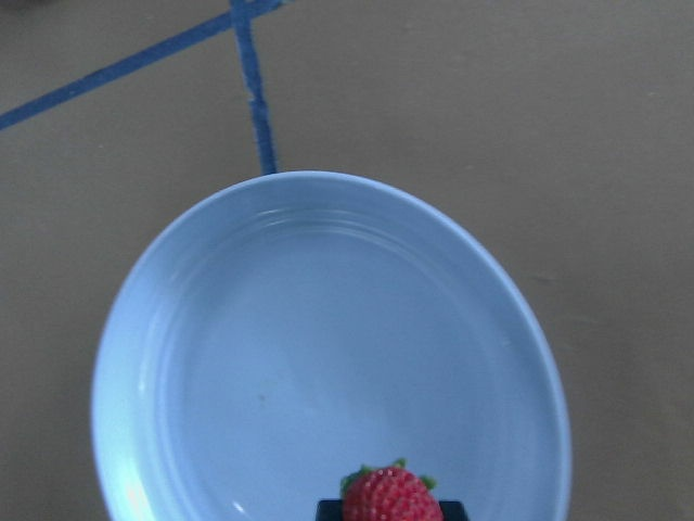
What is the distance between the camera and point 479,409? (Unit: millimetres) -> 199 mm
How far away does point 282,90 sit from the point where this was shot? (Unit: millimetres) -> 246 mm
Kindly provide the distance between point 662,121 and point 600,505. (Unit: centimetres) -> 14.7 cm
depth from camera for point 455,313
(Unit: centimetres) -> 20.5 cm
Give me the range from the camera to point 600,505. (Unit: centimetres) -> 18.5 cm
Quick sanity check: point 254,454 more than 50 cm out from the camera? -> no
